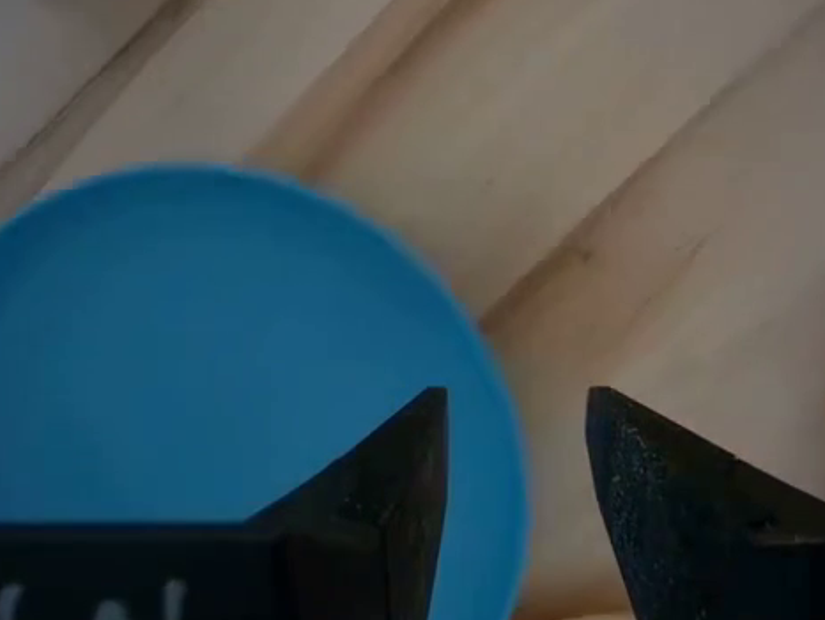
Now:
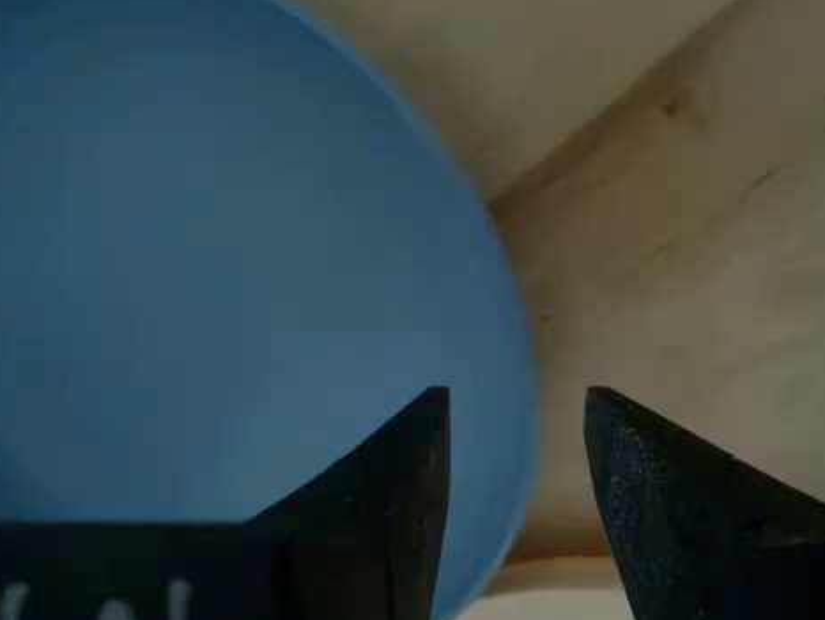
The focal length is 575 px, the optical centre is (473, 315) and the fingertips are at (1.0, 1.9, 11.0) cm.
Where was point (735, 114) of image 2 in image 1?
[624, 259]
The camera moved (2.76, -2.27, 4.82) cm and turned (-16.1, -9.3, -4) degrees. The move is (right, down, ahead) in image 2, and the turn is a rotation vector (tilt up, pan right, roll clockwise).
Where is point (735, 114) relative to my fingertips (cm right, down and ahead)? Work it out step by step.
In image 1: (624, 259)
Lens distortion: small
With the camera's turn undone = (624, 259) rotated by (16.1, 9.3, 4) degrees = (755, 93)
Parallax in y = 93 - 114 = -21 px
Pixels from centre = 93 - 315 = -222 px
Depth = (focal length · move down - pixels from centre · move ahead) / parallax = (575 · (-2.27) - (-222) · 4.82) / (-21) = (-1305.25 - (-1070.04)) / (-21) = -235.21 / (-21) = 11.2 cm
Right of the camera = (x - centre x) · depth / focal length = (735 - 473) · 11.2 / 575 = 5.1 cm
Down from the camera = (y - centre y) · depth / focal length = (114 - 315) · 11.2 / 575 = -3.9 cm
Offset = (right, down, depth) - fingertips = (5.1, -3.9, 11.2) - (1.0, 1.9, 11.0) = (4.1, -5.8, 0.2) cm
Between the fingers? no
